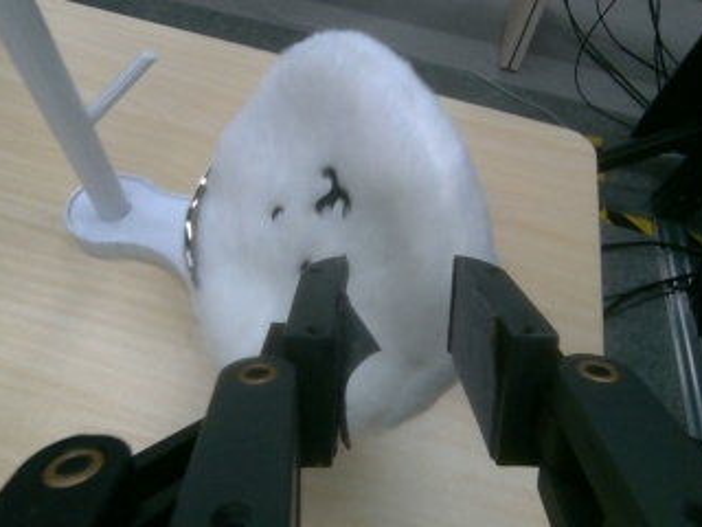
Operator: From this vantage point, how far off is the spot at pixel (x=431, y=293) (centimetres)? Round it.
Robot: It's roughly 12 centimeters from the lens.
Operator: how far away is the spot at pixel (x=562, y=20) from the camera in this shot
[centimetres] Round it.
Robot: The spot at pixel (x=562, y=20) sits about 175 centimeters away.
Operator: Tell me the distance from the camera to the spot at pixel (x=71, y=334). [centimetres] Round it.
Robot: Depth: 27 centimeters.
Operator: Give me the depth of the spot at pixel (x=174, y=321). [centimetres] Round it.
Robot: It's roughly 28 centimeters from the lens.
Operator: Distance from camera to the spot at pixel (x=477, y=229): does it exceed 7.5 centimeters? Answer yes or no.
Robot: Yes
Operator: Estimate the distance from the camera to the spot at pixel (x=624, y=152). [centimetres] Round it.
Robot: Approximately 103 centimeters.
